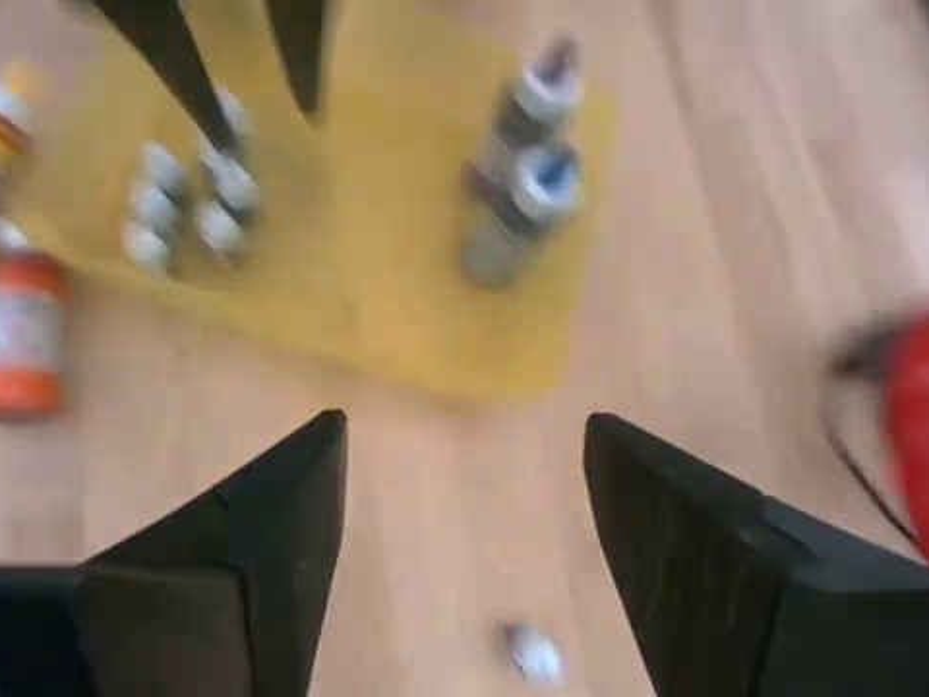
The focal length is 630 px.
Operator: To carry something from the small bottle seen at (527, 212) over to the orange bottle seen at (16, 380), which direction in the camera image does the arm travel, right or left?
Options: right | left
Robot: left
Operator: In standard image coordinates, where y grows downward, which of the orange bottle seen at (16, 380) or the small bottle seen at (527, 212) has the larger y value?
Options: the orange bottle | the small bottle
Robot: the orange bottle
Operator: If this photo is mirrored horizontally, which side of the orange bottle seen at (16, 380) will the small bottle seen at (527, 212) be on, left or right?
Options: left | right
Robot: left
